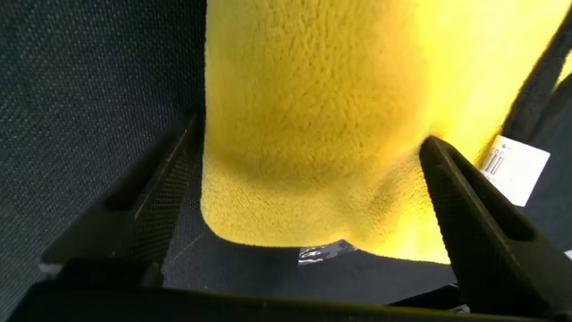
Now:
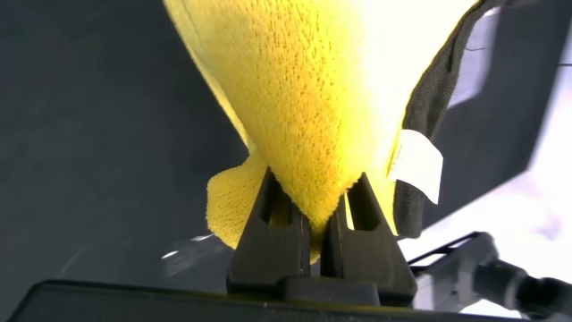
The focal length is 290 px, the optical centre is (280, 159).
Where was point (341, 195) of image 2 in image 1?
moved
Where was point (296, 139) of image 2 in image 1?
moved
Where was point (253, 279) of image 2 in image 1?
on the gripper
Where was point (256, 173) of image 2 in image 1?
moved
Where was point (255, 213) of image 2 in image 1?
on the gripper
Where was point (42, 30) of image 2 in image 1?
out of view
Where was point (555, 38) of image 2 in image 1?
out of view
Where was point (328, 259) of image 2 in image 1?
on the gripper
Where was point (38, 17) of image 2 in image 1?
out of view
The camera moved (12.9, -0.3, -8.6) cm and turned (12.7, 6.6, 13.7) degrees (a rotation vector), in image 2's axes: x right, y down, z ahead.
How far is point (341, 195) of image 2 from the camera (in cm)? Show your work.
Match in image 1: it moved, so can't triangulate
Estimated depth ≈ 9.4 cm
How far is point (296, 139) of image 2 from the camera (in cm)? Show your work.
Match in image 1: it moved, so can't triangulate
Estimated depth ≈ 8.8 cm
